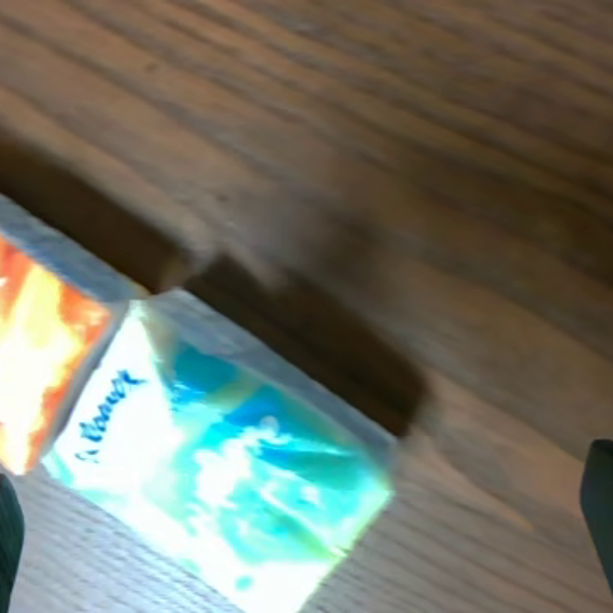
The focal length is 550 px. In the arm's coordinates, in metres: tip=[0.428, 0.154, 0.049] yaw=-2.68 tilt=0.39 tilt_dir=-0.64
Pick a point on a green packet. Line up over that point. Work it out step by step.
Green packet: at (210, 445)
Going straight down, the gripper lands at: (305, 451)
Offset right in the image: about -0.021 m
Offset up in the image: about 0.000 m
Image right, in the arm's axes = (cos(yaw), sin(yaw)) = (cos(-2.68), sin(-2.68)) = (-0.895, -0.445)
Image up, in the arm's axes = (-sin(yaw), cos(yaw)) = (0.445, -0.895)
Move = offset right * image right + offset up * image up = -0.021 * (-0.895, -0.445) + 0.000 * (0.445, -0.895) = (0.019, 0.009) m
Target = tip + move = (0.428, 0.154) + (0.019, 0.009) = (0.447, 0.163) m
Distance to move = sqrt(0.019^2 + 0.009^2) = 0.021 m
Lined up before moving (within 0.02 m)? 0.021 >= 0.02, so no
